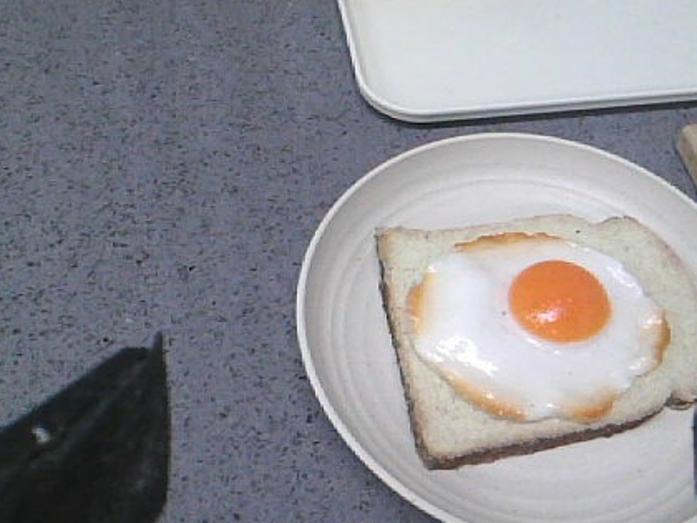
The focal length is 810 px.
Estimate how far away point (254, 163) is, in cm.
40.2
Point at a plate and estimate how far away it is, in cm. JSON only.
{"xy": [603, 495], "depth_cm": 30.6}
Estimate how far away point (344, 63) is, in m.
0.459
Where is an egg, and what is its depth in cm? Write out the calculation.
Location: (536, 324)
Edge pixels: (456, 245), (613, 403)
Apparent size = √((613 − 456)² + (403 − 245)²) = 223 px
Physical size ≈ 9.0 cm
Distance = focal length × physical size ÷ apparent size = 810 × 9.0 ÷ 223 = 32.7 cm
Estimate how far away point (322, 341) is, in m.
0.322
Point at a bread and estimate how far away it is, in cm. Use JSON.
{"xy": [455, 434], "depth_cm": 30.0}
